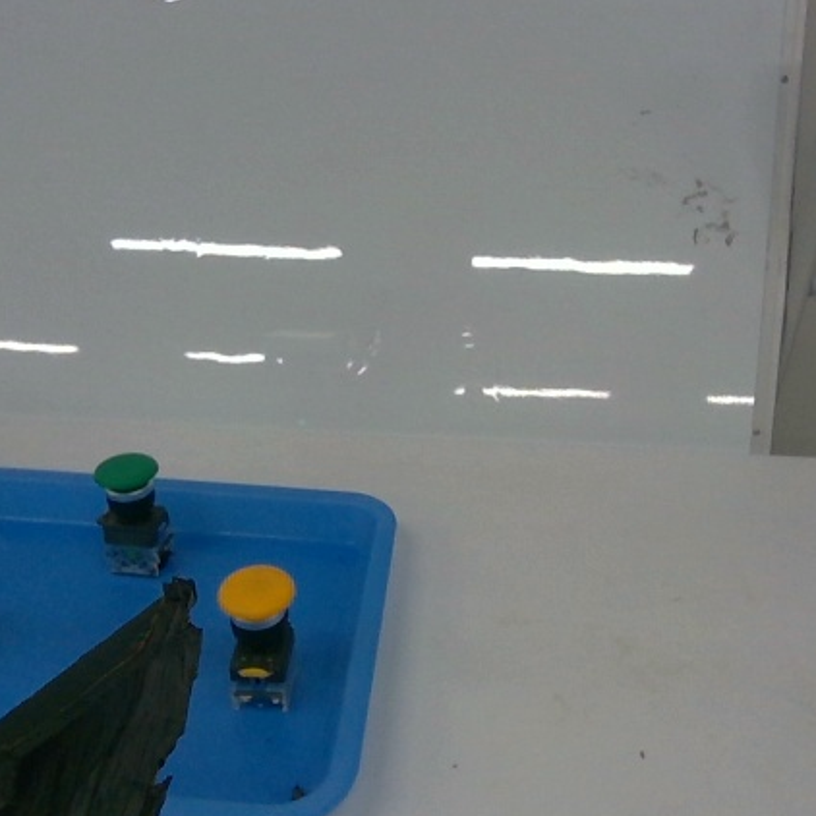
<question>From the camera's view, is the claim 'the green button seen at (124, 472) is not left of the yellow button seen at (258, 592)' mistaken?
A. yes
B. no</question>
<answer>A</answer>
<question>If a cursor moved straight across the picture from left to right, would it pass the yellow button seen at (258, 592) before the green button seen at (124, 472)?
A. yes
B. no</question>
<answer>B</answer>
